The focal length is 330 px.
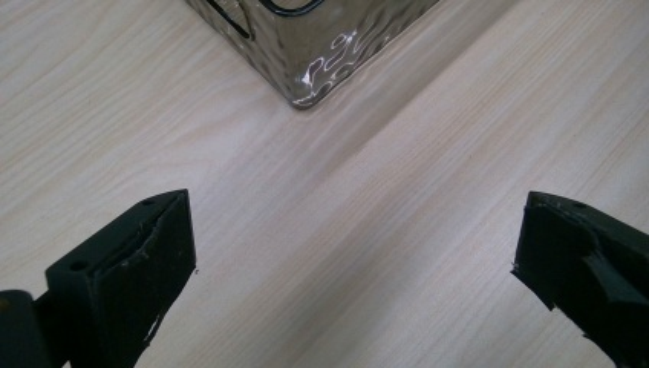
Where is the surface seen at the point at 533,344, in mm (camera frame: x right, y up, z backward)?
(101, -77, -160)

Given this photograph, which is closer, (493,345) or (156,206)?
(156,206)

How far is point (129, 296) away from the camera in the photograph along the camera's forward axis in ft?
0.21

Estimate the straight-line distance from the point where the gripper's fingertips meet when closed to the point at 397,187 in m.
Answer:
0.07

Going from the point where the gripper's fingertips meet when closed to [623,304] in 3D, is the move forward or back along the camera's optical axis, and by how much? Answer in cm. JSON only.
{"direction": "back", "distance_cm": 5.6}

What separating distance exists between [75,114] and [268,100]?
0.12 metres

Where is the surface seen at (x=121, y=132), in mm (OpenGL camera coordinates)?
(-119, 30, -193)

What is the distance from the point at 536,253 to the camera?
2.99 inches

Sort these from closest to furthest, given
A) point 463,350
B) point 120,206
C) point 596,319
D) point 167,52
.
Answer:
point 596,319 → point 463,350 → point 120,206 → point 167,52

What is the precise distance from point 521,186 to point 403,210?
0.221 feet

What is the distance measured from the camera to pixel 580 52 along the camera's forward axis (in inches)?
8.14

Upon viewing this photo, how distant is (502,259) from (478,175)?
0.05 meters

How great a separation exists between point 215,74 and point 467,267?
0.596 feet

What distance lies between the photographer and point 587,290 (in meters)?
0.07

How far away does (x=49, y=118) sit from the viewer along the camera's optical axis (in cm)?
19.7

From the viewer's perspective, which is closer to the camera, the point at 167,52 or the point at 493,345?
the point at 493,345

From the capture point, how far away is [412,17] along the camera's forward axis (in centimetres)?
20.6

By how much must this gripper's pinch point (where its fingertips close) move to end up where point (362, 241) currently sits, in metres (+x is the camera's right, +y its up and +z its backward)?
(0.010, -0.022, -0.061)

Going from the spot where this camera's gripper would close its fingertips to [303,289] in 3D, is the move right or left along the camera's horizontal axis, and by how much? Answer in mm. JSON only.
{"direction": "left", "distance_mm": 20}

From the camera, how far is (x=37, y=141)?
0.632ft

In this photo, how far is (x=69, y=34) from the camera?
8.44 inches

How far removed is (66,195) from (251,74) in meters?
0.12

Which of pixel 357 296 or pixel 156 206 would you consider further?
pixel 357 296

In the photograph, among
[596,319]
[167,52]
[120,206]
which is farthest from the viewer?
[167,52]

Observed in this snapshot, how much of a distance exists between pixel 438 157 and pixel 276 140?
0.303 feet

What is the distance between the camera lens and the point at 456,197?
0.592 ft

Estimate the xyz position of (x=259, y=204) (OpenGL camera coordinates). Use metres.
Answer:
(-0.035, -0.011, -0.180)
